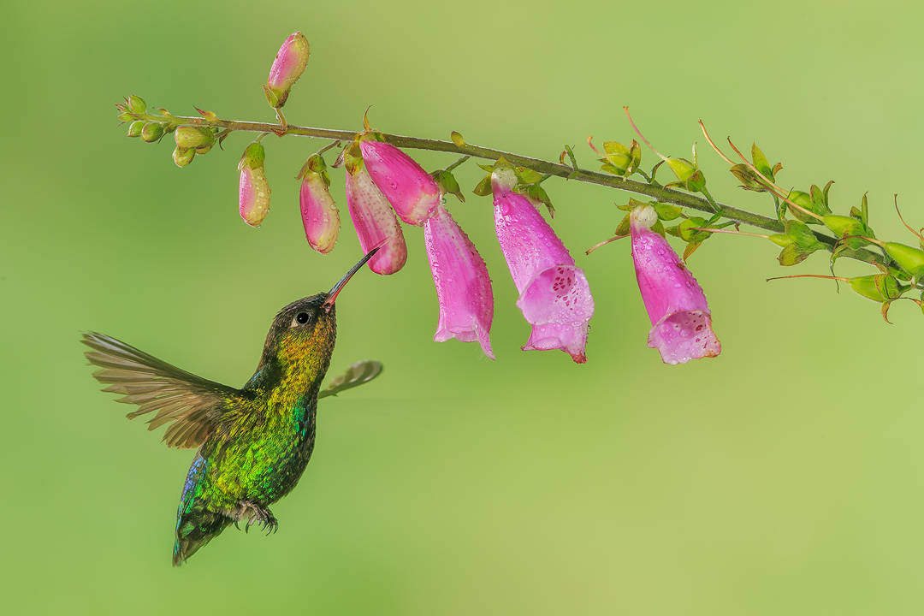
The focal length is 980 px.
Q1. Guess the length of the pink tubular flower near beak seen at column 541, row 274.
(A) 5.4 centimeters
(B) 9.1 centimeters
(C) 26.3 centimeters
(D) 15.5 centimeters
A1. A

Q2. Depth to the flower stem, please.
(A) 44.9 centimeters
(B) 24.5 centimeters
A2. B

